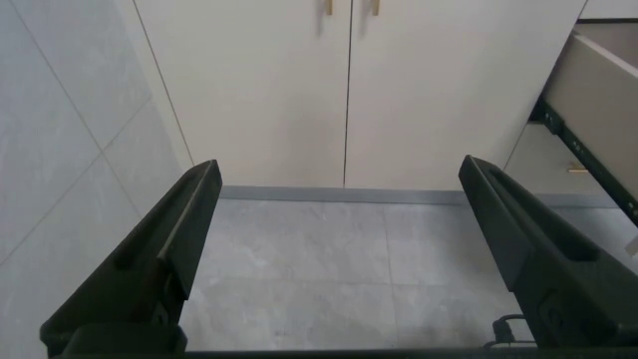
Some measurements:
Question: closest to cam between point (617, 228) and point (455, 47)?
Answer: Point (455, 47)

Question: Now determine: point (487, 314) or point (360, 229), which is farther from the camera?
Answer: Point (360, 229)

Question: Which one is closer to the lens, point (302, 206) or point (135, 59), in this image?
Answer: Point (135, 59)

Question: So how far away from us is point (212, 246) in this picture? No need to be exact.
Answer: 0.95 meters

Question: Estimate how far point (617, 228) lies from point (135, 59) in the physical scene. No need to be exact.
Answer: 1.32 meters

